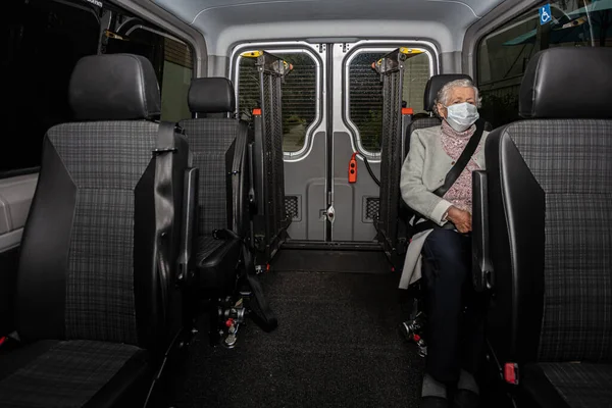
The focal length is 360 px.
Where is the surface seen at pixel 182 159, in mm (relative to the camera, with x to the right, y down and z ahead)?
(-542, -194, 1588)

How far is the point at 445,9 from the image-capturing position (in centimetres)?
346

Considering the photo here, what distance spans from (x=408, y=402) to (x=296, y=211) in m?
2.75

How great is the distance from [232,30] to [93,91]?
9.53 ft

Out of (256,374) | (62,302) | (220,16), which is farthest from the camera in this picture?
(220,16)

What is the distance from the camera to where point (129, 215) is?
150cm

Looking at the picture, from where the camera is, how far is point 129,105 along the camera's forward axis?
1560 millimetres

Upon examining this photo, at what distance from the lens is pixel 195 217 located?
1589 mm

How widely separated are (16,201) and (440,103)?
2.30m

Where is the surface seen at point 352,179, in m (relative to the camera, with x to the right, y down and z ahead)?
(0.54, -0.29, 4.26)

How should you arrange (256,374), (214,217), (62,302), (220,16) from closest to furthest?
(62,302) → (256,374) → (214,217) → (220,16)

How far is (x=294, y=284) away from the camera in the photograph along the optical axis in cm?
347

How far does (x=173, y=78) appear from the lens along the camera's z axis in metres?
3.58

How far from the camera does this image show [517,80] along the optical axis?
294cm

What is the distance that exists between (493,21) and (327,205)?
96.5 inches

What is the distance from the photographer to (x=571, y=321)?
1.32 metres

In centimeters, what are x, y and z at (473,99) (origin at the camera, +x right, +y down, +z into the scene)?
(97, -60, 209)

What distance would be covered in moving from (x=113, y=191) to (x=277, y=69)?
2.38 m

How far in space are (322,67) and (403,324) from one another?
297 centimetres

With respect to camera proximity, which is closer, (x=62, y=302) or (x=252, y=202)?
(x=62, y=302)

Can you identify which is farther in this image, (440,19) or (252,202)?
(440,19)

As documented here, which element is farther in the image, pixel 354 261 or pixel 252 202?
pixel 354 261

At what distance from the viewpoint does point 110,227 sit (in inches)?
59.3
